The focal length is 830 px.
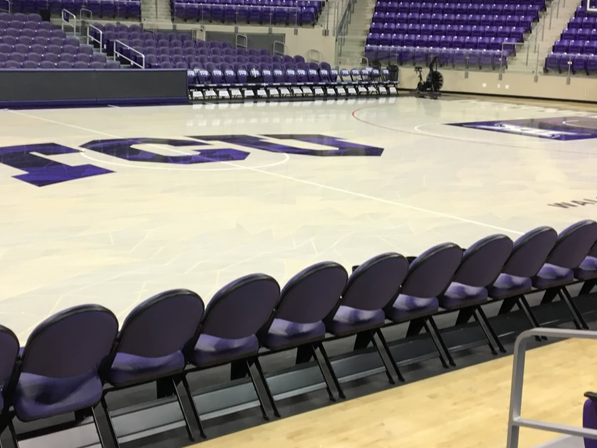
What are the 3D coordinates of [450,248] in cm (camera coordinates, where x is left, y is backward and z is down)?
(-83, -465, 13)

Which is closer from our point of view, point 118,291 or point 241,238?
point 118,291

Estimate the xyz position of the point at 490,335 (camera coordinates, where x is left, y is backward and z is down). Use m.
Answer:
(-1.10, -4.92, 0.63)

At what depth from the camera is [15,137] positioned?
1166 centimetres

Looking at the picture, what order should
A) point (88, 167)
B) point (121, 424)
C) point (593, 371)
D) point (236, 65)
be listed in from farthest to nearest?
point (236, 65), point (88, 167), point (593, 371), point (121, 424)

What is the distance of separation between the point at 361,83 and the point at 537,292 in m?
15.0

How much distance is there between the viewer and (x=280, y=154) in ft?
36.7

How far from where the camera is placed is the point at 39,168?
31.0 feet

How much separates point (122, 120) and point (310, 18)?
430 inches

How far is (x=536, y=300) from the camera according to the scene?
5.78 meters

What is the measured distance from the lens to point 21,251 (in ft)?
20.5

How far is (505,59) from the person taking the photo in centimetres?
2184

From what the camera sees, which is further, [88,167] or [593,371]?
[88,167]

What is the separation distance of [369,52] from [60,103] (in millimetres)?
10395

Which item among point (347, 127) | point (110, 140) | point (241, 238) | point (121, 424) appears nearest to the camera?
point (121, 424)

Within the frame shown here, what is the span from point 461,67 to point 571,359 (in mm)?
18268

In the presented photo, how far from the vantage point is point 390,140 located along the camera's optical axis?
42.2 feet

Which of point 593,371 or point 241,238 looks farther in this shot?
point 241,238

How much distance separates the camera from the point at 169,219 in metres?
7.37

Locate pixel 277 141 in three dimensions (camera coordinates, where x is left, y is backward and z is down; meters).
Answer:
(0.32, -12.35, -1.23)

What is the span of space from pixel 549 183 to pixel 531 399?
19.4ft

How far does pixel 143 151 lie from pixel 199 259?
501 centimetres

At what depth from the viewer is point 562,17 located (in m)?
23.0
